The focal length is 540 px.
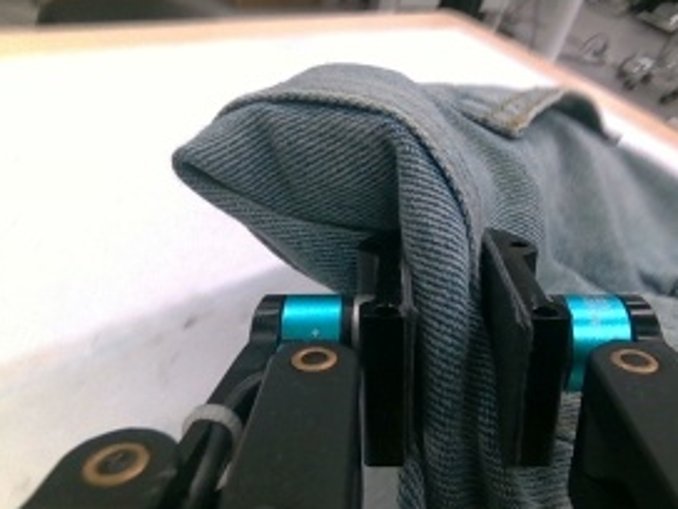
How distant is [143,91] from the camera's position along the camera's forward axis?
31.1cm

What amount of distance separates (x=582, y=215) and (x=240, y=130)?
147 mm

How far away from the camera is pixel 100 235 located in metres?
0.22

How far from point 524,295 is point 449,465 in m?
0.03

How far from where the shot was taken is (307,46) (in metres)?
0.42

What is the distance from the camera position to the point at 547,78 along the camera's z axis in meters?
0.49

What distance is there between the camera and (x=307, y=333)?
0.292ft

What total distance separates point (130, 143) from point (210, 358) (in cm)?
13.5

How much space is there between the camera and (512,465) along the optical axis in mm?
85

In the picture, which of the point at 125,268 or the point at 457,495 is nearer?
the point at 457,495

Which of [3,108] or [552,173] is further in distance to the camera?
[3,108]

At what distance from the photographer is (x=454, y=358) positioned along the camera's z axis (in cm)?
8.9

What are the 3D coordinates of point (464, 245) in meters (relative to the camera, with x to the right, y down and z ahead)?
(0.022, -0.002, 0.092)

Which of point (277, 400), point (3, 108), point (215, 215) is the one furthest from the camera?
point (3, 108)

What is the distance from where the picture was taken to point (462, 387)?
0.09m

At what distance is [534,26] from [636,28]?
1075 mm

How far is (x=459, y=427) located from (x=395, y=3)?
2.26 meters

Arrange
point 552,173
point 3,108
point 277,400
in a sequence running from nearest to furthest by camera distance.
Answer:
point 277,400 → point 552,173 → point 3,108

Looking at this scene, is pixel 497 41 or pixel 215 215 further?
pixel 497 41

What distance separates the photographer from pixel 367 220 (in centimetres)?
11.0

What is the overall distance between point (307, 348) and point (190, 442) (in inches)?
0.78

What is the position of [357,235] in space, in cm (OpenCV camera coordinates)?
(0.4, -0.4, 11.5)

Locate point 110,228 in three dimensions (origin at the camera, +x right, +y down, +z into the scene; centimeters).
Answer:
(-8.9, -1.0, 22.3)
